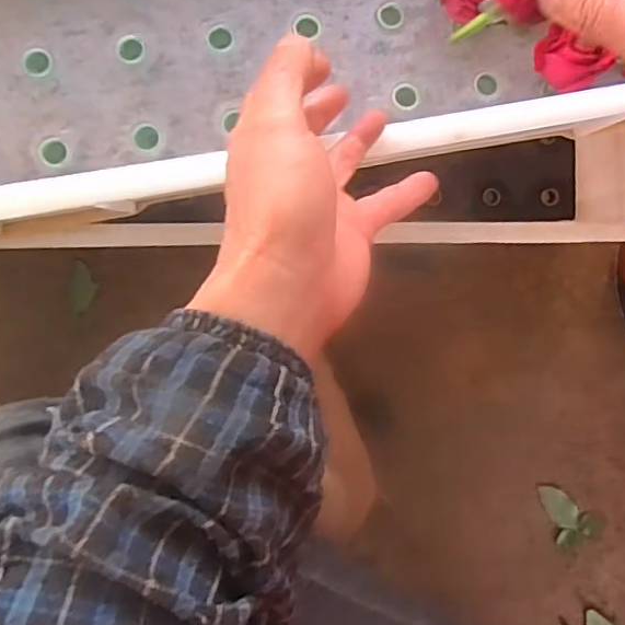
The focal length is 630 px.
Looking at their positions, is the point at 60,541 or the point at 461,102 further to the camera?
the point at 461,102

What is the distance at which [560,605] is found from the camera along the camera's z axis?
26.49 inches

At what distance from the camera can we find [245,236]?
8.63 inches

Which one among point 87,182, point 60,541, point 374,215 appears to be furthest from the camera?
point 87,182

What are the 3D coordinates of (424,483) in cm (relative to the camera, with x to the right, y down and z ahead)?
(11.7, 17.0, 67.1)

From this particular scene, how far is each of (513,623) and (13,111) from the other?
0.641 metres

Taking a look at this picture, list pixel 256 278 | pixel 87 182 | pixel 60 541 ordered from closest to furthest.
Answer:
pixel 60 541, pixel 256 278, pixel 87 182

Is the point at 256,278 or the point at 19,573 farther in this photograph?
the point at 256,278

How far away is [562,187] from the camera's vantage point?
0.585 metres

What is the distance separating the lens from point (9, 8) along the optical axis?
0.403m

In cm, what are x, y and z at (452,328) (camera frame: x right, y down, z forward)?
(14.5, 1.5, 64.9)

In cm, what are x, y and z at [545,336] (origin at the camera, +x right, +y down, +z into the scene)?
(24.2, 2.4, 64.4)

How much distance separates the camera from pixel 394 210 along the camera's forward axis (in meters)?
0.296

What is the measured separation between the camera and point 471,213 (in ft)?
1.928

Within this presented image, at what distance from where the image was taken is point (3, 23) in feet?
1.329

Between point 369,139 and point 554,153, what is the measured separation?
0.332m

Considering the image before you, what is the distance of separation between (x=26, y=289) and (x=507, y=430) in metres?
0.496

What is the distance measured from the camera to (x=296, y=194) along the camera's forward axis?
21.5 cm

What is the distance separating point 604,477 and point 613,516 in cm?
4.0

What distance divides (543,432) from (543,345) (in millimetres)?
99

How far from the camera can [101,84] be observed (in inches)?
15.81

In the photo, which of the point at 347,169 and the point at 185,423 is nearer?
the point at 185,423

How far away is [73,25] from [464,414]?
49.9cm
